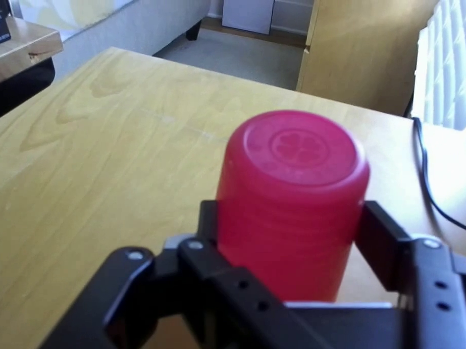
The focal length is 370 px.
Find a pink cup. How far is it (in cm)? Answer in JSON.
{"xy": [293, 204], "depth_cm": 12.8}
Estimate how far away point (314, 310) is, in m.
0.10
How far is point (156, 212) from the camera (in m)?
0.24
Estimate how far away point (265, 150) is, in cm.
13.9
